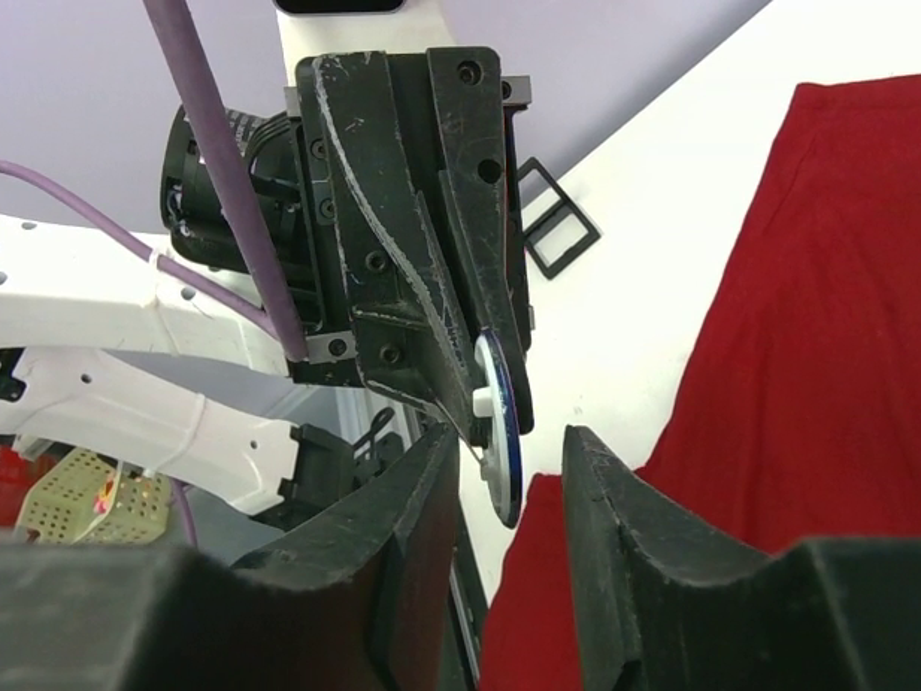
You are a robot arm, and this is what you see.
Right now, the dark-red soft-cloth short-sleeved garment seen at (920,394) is 35.5 centimetres from the gripper tips.
